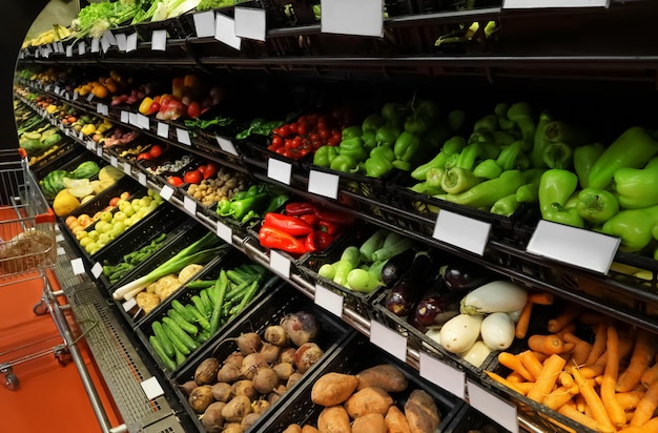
A grasp on the potato at column 383, row 378 requires a jaw opening of about 6 cm.
Measured in 3D, the distance from the red chili pepper at column 287, row 224 to the leek at column 173, row 265 is 73 cm.
The carrot at column 612, row 379 and the potato at column 383, row 378 sit about 59 cm from each other.
End to end, the white eggplant at column 494, row 299 spans about 13 cm.
The longest visible dimension of the carrot at column 612, row 379 is 17 cm.
Between the white eggplant at column 494, row 299 and the red chili pepper at column 287, row 224, the nearer to the camera turns out to be the white eggplant.
